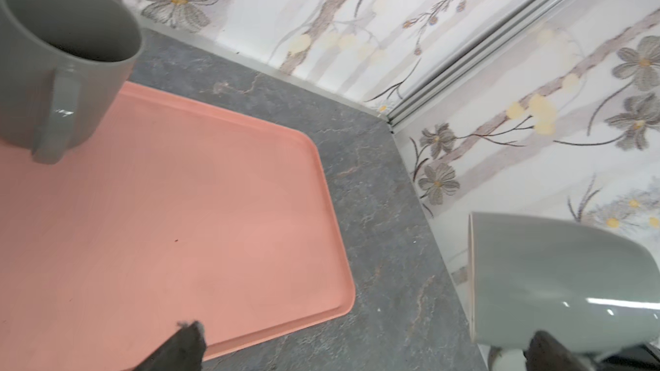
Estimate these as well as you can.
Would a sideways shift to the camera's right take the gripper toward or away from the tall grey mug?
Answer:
away from
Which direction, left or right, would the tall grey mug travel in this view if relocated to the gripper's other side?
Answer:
right
